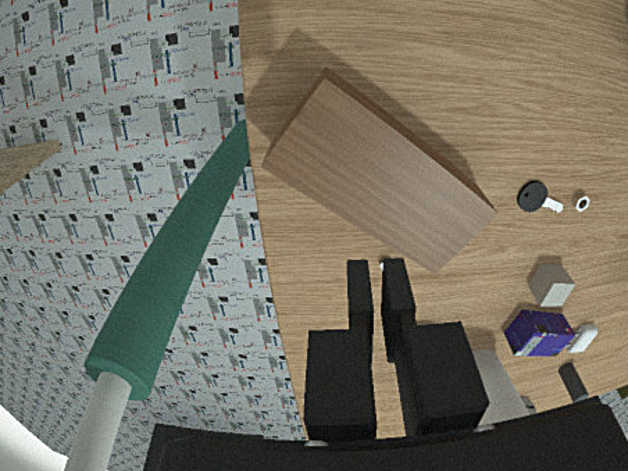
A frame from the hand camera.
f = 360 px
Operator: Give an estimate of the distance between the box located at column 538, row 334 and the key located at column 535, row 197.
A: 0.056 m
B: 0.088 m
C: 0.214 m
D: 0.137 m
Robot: D
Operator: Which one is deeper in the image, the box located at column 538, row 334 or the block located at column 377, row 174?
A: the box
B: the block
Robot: A
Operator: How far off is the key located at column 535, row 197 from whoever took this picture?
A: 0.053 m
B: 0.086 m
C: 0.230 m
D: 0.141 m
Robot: C
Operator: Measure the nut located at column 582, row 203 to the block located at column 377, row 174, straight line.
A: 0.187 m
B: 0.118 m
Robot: A
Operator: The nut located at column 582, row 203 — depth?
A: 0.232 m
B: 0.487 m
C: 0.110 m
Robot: A
